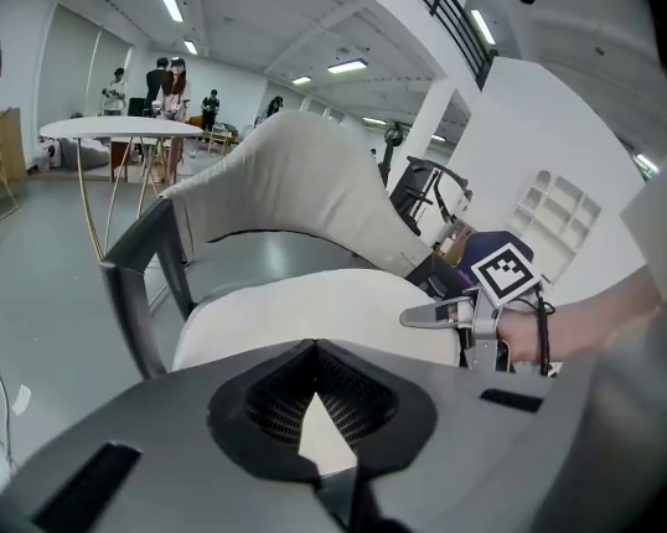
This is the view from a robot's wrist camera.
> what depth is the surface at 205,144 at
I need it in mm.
3477 mm
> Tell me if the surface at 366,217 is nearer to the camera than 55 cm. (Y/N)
Y
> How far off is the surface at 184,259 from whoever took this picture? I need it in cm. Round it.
21 cm
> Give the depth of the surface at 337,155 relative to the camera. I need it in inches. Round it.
15 in
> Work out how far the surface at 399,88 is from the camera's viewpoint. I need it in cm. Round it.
280 cm
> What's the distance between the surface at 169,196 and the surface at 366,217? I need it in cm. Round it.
39 cm
